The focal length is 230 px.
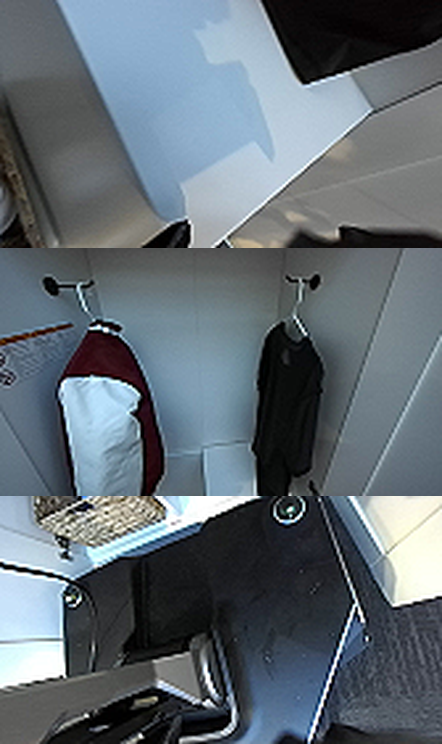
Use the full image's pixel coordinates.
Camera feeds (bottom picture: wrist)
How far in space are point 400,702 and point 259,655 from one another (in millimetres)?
449

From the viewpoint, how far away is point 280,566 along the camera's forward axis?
409 mm

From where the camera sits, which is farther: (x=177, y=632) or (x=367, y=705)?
(x=367, y=705)

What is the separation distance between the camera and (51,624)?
0.647 metres

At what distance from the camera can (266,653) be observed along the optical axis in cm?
39.5

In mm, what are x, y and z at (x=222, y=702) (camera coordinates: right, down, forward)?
(13, 132, 374)

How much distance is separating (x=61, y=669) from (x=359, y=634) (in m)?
0.730

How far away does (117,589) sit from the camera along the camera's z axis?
0.544m

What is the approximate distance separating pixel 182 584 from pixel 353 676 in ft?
1.667

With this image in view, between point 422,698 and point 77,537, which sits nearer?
point 422,698

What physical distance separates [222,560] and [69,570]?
1.838 feet

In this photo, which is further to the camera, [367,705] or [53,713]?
[367,705]

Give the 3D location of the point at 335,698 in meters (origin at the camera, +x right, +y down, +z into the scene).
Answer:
(0.329, 0.206, 0.623)

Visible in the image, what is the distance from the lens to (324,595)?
0.376 metres

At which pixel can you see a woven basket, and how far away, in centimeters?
[98, 516], 63.7 centimeters

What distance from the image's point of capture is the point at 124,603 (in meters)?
0.530

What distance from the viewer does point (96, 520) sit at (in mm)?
656

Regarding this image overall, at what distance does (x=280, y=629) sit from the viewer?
39.3 centimetres
